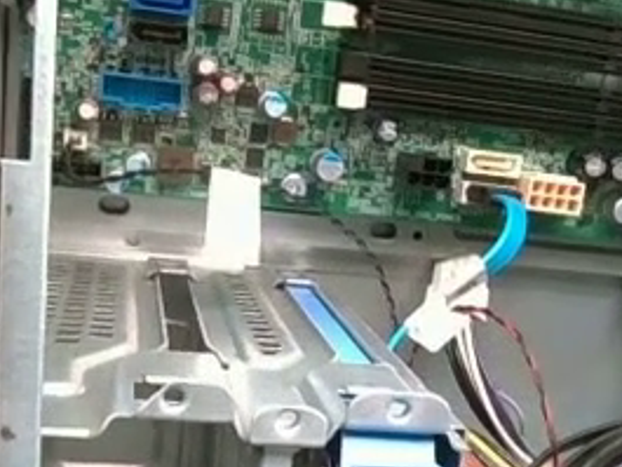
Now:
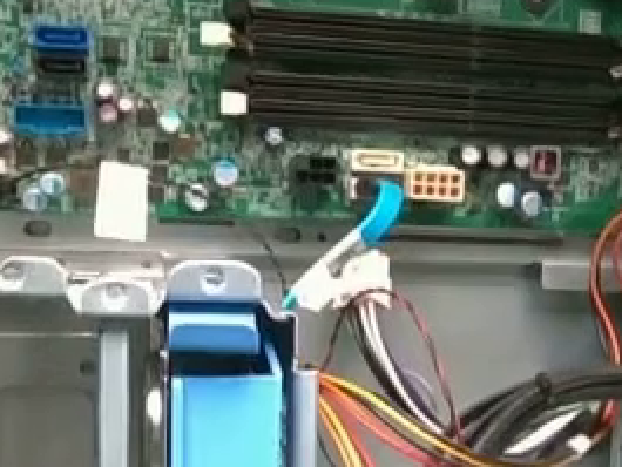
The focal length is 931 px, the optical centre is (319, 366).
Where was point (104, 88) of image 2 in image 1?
[205, 62]
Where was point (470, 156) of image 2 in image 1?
[594, 166]
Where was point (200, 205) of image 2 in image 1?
[296, 195]
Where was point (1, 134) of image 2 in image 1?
[87, 108]
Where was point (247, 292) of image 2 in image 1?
[434, 424]
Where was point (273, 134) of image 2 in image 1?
[387, 129]
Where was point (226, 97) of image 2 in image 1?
[345, 89]
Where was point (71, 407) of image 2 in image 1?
hidden
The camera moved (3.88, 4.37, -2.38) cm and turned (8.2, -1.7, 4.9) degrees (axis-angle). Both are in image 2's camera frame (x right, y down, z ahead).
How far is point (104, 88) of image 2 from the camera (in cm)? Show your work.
Match in image 1: (205, 62)
Lens distortion: small
Without the rotation = (205, 62) rotated by (-8.2, 1.7, -4.9) degrees = (217, 214)
Shift in y = 214 - 88 = 126 px
Pixels from centre = 214 - 366 = -152 px
Depth = (focal length × move down - pixels from centre × move ahead) / shift = (931 × 4.37 - (-152) × (-2.38)) / 126 = (4068.47 - 361.76) / 126 = 3706.71 / 126 = 29.4 cm
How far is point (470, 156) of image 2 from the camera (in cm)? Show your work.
Match in image 1: (594, 166)
Lens distortion: small
Without the rotation = (594, 166) rotated by (-8.2, 1.7, -4.9) degrees = (606, 277)
Shift in x = 606 - 470 = 136 px
Pixels from centre = 606 - 319 = 287 px
Depth = (focal length × move right - pixels from centre × move ahead) / shift = (931 × 3.88 - 287 × (-2.38)) / 136 = (3612.28 - (-683.06)) / 136 = 4295.34 / 136 = 31.6 cm
